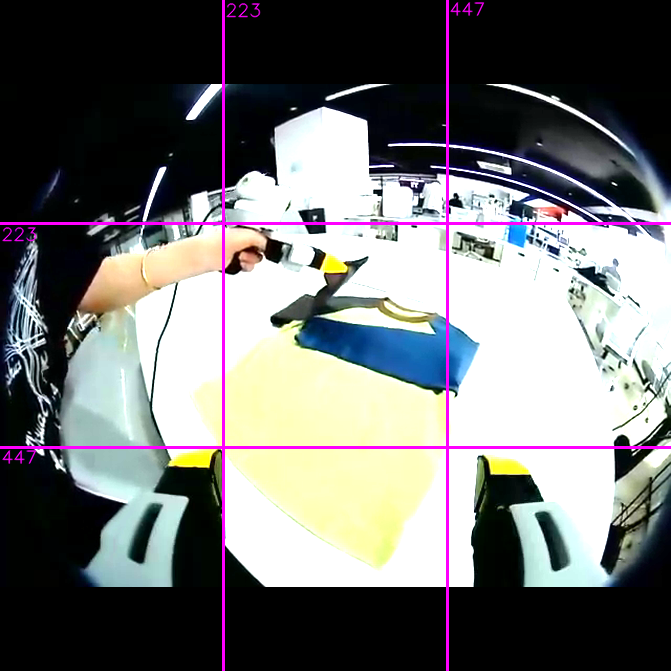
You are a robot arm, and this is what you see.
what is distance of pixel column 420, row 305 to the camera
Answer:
about 48.0 centimeters
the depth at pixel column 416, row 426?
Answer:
about 24.8 centimeters
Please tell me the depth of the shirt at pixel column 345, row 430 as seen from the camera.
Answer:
about 25.0 centimeters
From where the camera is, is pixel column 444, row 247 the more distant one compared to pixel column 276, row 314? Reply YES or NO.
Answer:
YES
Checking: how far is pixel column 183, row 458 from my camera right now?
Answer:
about 7.7 centimeters
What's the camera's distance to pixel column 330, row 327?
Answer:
about 41.1 centimeters
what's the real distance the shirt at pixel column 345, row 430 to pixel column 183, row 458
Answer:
about 19.5 centimeters
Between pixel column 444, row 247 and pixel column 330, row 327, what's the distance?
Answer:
about 277.7 centimeters
